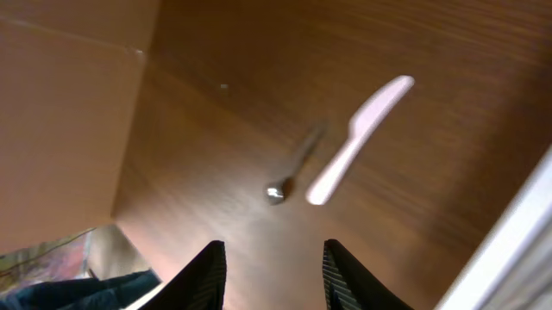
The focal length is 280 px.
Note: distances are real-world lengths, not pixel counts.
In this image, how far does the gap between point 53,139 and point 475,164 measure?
0.595m

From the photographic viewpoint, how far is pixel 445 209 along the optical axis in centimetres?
26.9

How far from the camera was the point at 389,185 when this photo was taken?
296 millimetres

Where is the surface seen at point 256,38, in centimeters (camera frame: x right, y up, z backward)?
(-2.7, 16.1, -38.1)

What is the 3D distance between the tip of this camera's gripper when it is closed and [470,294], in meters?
0.212

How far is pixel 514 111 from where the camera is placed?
23.6cm

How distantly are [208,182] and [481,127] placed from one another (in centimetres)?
36.3

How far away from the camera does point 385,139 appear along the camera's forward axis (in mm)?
296

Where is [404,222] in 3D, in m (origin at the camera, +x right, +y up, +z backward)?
(0.133, -0.070, -0.290)

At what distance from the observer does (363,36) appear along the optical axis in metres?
0.302

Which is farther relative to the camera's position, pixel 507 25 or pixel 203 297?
pixel 507 25

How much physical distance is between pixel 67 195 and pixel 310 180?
18.85 inches

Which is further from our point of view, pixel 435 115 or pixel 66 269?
pixel 66 269

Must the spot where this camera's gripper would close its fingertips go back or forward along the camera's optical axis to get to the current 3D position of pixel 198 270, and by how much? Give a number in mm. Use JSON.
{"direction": "back", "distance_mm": 24}

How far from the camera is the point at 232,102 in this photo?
0.411 meters

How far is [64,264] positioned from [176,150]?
2.244 metres

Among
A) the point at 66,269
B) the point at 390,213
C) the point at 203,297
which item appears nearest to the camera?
the point at 203,297

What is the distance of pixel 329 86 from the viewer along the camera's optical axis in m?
0.327

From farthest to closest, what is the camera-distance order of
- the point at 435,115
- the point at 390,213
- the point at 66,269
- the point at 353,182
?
the point at 66,269
the point at 353,182
the point at 390,213
the point at 435,115

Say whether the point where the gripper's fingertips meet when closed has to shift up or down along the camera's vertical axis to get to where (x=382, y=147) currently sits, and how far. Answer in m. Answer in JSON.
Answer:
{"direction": "up", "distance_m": 0.042}

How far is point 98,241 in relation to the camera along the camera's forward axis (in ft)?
6.915

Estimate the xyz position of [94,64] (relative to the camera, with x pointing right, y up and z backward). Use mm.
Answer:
(-302, 153, -461)

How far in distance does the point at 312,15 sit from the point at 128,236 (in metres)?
0.561

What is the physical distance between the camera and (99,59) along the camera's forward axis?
0.463 m

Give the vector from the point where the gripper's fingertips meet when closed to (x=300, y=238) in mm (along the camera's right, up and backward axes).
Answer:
(32, -74, -266)

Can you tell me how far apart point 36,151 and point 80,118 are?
0.083 m

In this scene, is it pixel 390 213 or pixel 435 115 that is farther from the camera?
pixel 390 213
